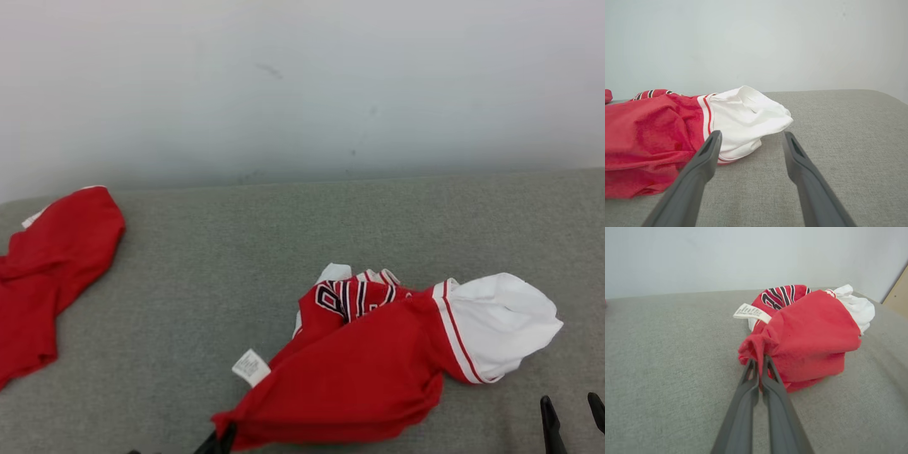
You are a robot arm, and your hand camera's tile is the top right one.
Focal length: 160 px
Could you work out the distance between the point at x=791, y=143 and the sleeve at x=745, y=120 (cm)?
11.0 cm
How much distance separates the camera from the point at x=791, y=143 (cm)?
9.4 cm
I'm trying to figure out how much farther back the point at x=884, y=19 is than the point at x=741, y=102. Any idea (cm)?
28.6 cm
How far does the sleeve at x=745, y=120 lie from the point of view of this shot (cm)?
19.8 cm
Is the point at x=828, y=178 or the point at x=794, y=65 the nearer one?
the point at x=828, y=178
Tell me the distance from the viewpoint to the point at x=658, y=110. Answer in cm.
17.4 cm
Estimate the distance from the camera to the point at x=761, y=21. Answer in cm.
50.7 cm
